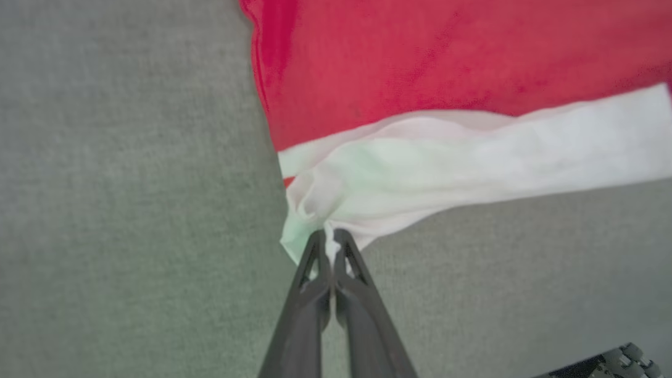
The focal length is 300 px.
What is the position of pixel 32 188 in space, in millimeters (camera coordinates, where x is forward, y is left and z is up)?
(96, 101, 0)

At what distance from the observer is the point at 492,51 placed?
0.121m

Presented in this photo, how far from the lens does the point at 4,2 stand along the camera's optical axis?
95 mm

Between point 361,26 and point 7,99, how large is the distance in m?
0.123

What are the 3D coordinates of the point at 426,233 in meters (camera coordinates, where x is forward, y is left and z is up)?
(0.128, -0.038, -0.019)

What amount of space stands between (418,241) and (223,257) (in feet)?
0.256

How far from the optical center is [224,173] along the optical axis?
0.347ft

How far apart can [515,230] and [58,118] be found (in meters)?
0.183

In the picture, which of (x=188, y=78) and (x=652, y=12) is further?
(x=652, y=12)

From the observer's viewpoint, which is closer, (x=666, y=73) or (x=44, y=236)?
(x=44, y=236)

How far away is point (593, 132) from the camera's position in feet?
0.432

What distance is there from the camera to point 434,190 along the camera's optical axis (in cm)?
12.0

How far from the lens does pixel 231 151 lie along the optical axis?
106mm

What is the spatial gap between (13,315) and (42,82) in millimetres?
81

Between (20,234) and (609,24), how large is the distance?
0.811 feet

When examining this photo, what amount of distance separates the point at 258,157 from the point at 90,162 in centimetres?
5.5

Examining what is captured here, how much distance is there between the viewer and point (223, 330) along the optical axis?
114 millimetres

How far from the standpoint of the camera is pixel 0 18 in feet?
0.310

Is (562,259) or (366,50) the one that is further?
(562,259)

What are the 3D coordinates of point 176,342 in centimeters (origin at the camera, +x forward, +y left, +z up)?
(11.1, 6.0, -5.7)

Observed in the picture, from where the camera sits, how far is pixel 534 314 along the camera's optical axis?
5.64 inches
